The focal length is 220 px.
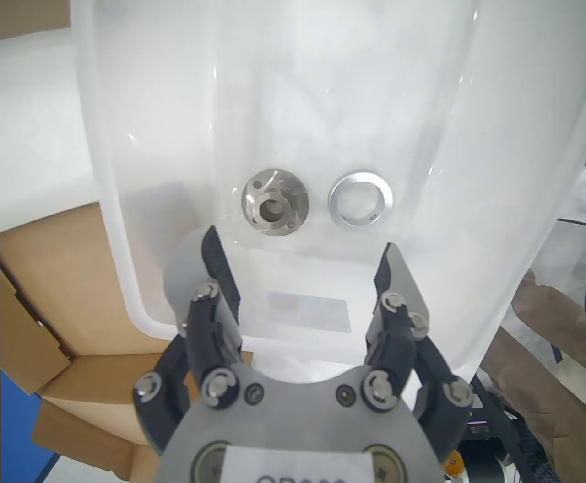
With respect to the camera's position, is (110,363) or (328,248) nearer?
(328,248)

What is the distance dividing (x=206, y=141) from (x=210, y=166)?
1.9 cm

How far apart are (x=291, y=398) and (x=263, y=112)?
0.17 m

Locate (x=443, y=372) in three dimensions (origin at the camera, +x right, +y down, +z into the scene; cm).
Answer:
(5.4, 4.5, 7.2)

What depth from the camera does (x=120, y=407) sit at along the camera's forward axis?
23.5cm

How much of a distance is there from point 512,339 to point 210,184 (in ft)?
3.05

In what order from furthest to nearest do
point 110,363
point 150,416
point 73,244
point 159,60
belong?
point 110,363 → point 73,244 → point 159,60 → point 150,416

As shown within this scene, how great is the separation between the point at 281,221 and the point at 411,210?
0.363 feet

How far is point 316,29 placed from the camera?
0.14m

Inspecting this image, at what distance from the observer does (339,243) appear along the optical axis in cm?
19.9

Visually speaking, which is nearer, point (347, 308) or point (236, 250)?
point (236, 250)

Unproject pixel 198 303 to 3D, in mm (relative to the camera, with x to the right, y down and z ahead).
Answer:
(-36, 24, 86)

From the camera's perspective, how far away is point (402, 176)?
0.567ft

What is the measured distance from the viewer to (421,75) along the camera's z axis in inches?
5.65

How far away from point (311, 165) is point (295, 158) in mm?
14

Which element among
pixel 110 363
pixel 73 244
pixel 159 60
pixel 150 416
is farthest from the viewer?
pixel 110 363

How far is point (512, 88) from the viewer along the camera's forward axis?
13.9 cm

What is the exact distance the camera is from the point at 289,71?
14.8cm

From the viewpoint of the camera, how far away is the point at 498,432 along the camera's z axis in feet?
2.97

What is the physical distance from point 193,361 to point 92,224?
209 millimetres

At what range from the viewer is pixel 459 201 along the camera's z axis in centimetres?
17.8

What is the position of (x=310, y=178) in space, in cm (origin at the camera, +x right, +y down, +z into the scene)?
(1.8, -5.3, 17.7)

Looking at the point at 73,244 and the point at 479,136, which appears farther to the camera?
the point at 73,244
